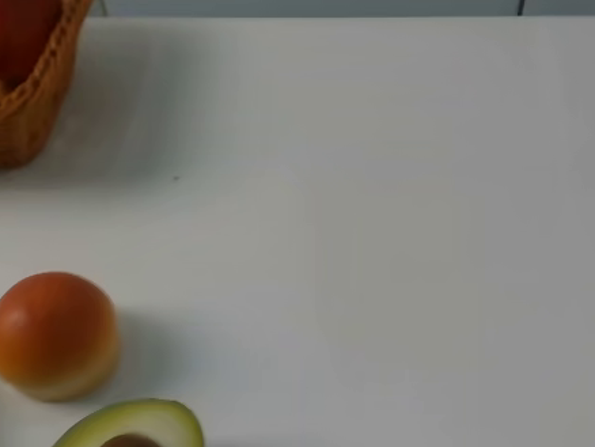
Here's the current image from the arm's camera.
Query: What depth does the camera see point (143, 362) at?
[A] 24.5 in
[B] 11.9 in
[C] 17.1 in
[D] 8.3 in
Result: C
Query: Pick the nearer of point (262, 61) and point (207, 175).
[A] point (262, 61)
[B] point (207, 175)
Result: B
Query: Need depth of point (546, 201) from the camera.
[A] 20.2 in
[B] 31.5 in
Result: A
